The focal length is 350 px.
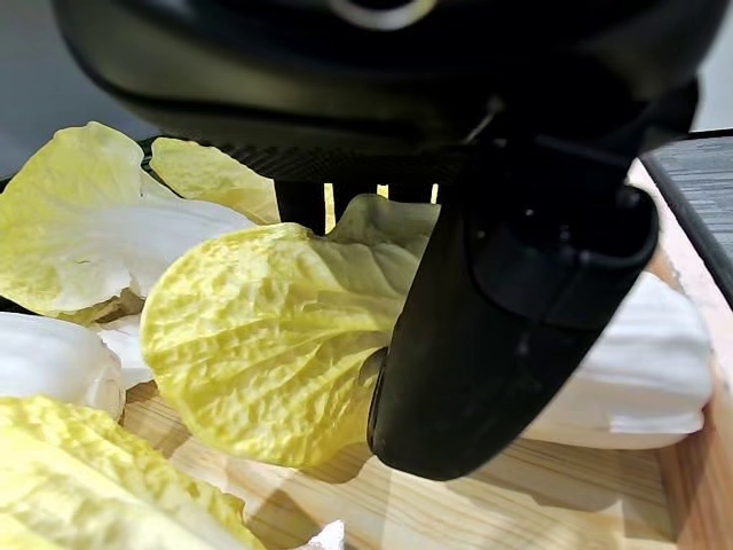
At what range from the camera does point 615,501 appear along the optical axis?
4.84 inches

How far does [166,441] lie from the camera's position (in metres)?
0.157

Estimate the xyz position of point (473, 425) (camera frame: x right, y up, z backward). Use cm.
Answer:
(1.8, -2.8, -7.1)

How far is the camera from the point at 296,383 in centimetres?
8.8

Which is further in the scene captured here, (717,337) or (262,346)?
(717,337)

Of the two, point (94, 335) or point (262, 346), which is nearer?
point (262, 346)

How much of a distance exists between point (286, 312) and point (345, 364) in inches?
0.80

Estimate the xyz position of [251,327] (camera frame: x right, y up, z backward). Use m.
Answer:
(-0.032, -0.009, -0.084)

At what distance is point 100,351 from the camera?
0.437 ft

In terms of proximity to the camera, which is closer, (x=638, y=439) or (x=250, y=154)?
(x=250, y=154)

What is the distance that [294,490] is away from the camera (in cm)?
13.9

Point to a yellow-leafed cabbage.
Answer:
[275, 343]

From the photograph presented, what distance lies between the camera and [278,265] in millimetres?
87

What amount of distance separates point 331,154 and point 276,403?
6.1 centimetres

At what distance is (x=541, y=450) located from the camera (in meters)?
0.139

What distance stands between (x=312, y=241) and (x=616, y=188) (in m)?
0.069

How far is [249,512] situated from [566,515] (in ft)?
0.384

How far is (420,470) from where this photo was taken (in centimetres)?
8.6
